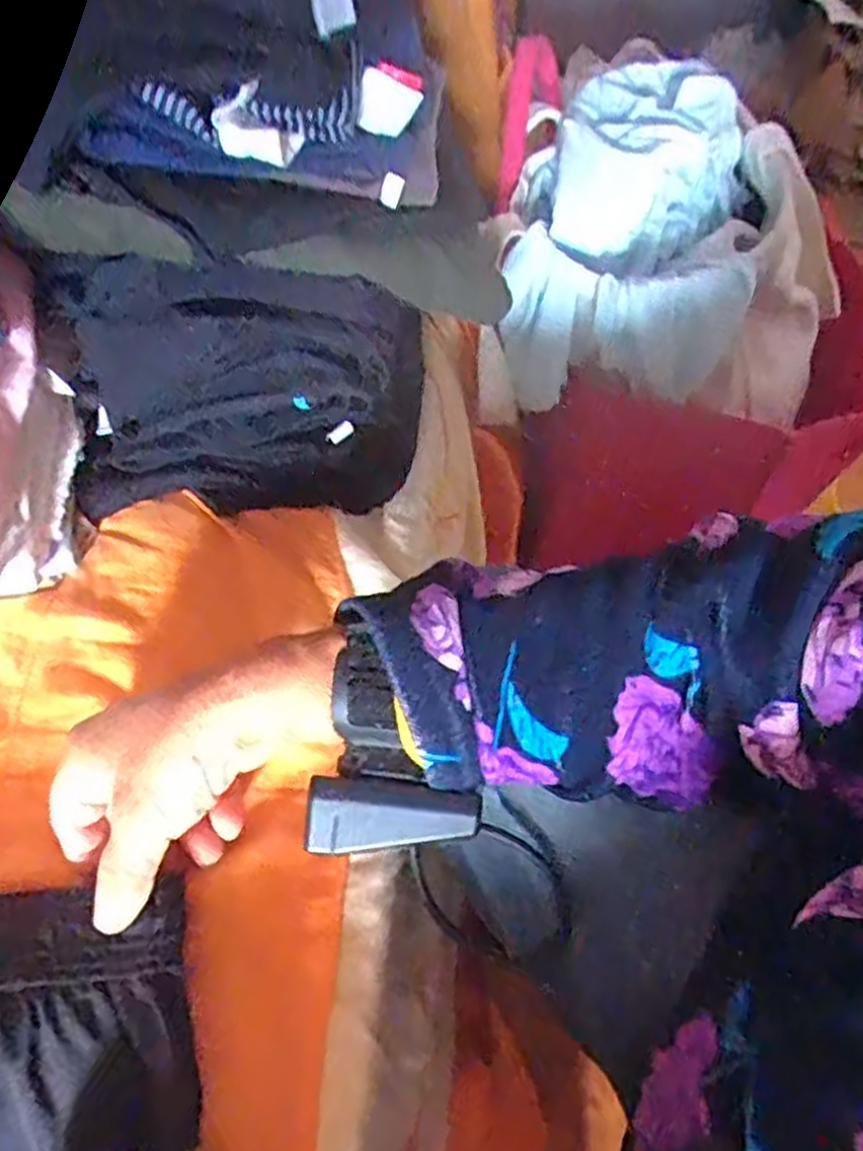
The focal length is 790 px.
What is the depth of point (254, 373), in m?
0.410
